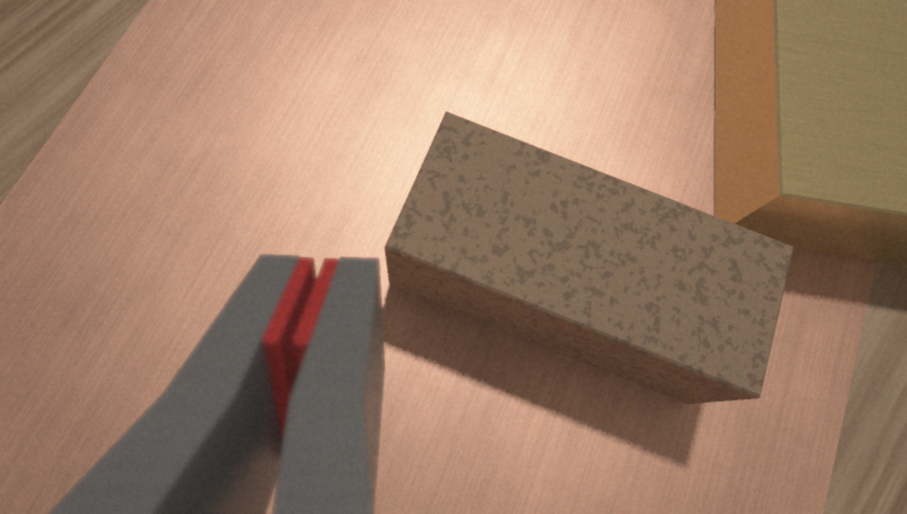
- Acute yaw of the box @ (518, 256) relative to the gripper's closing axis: 20 deg
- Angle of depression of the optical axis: 73 deg
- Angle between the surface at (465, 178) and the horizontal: 0 deg
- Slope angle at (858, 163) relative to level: 0 deg
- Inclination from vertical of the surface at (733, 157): 0 deg
